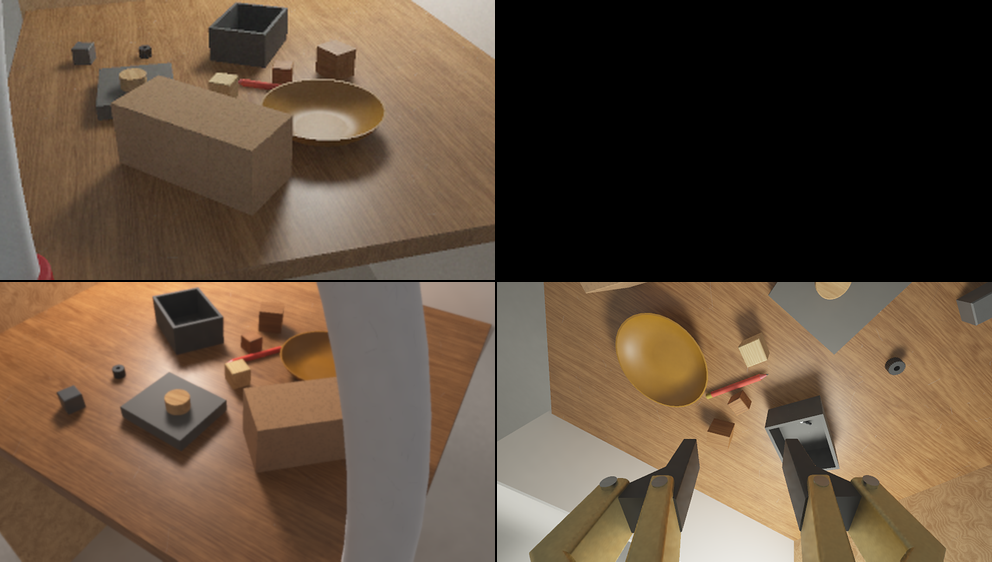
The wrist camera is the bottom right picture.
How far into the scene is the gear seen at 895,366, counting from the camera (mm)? 338 millimetres
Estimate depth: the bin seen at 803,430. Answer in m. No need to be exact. 0.47 metres
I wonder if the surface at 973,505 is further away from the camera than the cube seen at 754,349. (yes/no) yes
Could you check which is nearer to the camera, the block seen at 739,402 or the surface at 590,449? the block seen at 739,402
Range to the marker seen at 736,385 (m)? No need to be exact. 0.43 metres
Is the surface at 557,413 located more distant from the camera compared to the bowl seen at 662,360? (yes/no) yes
